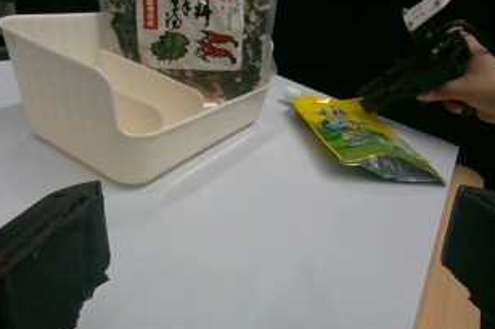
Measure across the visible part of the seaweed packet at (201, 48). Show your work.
True span ≈ 15.8 cm
Endpoints: (110, 48), (270, 48)
Span in the image = 270 - 110 = 160 px
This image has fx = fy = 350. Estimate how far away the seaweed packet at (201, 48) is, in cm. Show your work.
Depth = focal length × true span / span in the image = 350 × 15.8 / 160 = 34.6 cm
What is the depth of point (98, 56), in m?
0.331
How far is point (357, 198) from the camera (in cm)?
32.9
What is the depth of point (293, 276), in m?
0.232
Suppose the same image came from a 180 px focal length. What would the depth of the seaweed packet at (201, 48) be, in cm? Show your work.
Depth = focal length × true span / span in the image = 180 × 15.8 / 160 = 17.8 cm
